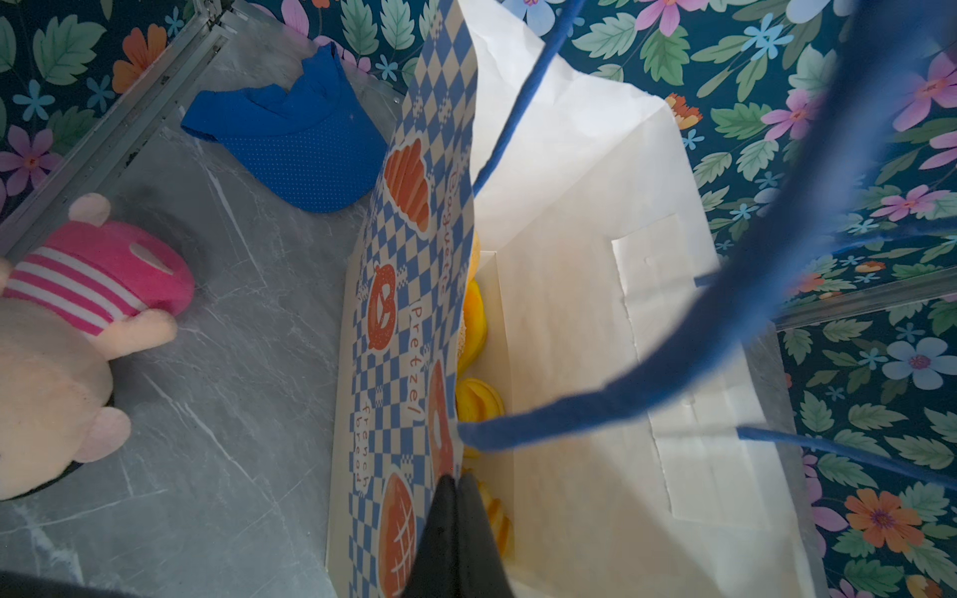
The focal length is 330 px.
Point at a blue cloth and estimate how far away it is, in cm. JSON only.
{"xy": [295, 145], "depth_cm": 36.3}
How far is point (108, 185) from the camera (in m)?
0.312
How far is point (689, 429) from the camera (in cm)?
16.9
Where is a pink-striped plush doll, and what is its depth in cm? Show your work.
Location: (78, 289)
Endpoints: (97, 194), (97, 459)
Size in pixels = 459 - 194 = 265 px
True size ≈ 17.6 cm
Distance from the camera = focal length · true size / size in pixels = 330 · 17.6 / 265 = 21.9 cm
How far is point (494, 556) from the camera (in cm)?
6.2
